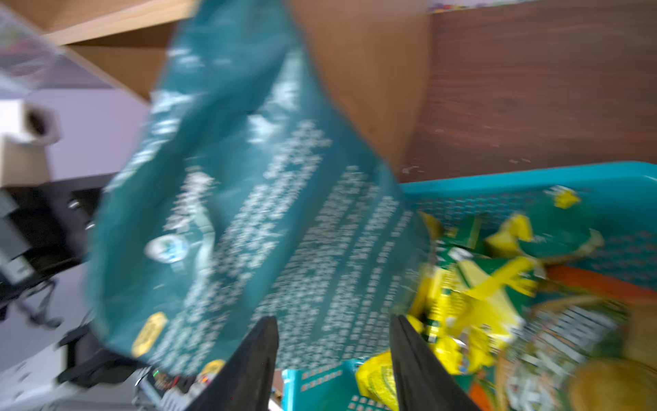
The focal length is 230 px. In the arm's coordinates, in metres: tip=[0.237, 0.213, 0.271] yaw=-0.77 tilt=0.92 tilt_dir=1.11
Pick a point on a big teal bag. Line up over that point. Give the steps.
Big teal bag: at (256, 217)
Going straight down, the gripper lands at: (383, 319)
Gap right in the picture ≈ -0.051 m
Gap up in the picture ≈ 0.055 m
Picture right, in the arm's axes = (cos(yaw), sin(yaw)) = (cos(-0.77), sin(-0.77)) = (0.718, -0.696)
Picture up, in the arm's axes = (-sin(yaw), cos(yaw)) = (0.696, 0.718)
Move = gap right * picture right + gap up * picture up = -0.051 * (0.718, -0.696) + 0.055 * (0.696, 0.718) = (0.002, 0.075) m
Goal = tip + move = (0.237, 0.213) + (0.002, 0.075) = (0.239, 0.288) m
Length of the move = sqrt(0.002^2 + 0.075^2) = 0.075 m
Lined up already (within 0.02 m)? 0.075 >= 0.02, so no
